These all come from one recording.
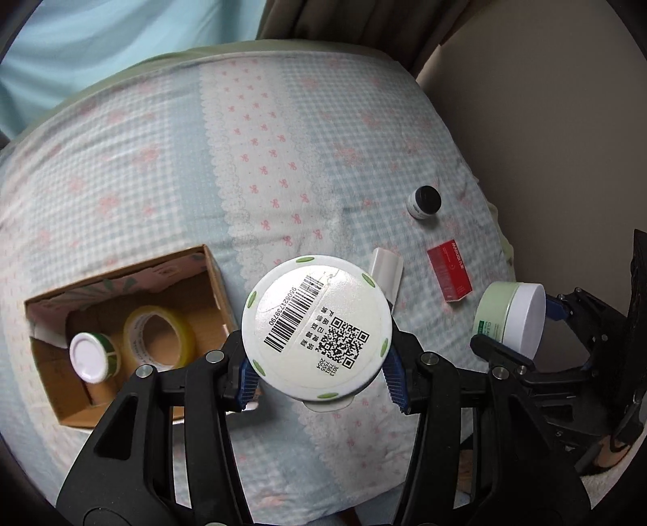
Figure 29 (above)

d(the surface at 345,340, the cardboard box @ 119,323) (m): 0.358
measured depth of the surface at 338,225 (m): 0.397
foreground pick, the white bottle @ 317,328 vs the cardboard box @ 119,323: white bottle
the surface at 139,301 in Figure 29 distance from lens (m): 0.275
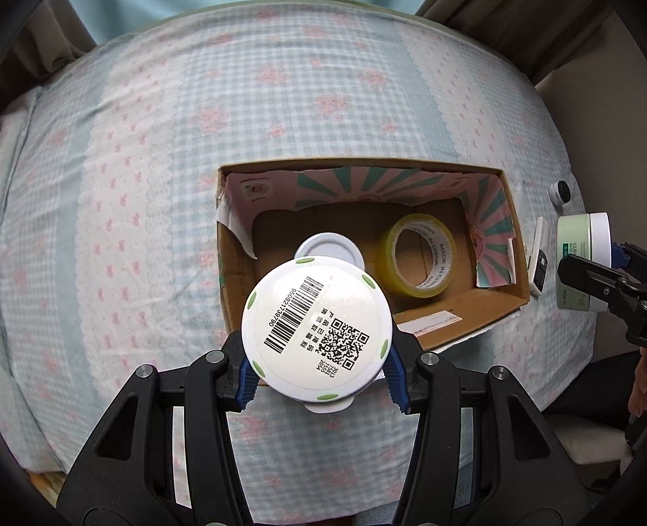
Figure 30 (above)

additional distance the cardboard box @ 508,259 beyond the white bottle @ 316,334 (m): 0.162
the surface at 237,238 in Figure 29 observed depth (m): 0.347
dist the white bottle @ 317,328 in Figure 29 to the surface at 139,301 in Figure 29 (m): 0.324
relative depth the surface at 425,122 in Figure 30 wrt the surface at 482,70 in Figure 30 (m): -0.074
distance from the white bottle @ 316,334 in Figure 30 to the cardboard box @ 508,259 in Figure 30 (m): 0.279
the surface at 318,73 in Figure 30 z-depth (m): 0.321
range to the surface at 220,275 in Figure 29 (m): 0.317
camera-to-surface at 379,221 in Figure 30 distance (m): 0.296
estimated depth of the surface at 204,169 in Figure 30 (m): 0.271
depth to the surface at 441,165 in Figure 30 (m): 0.221
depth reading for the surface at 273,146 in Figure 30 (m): 0.290
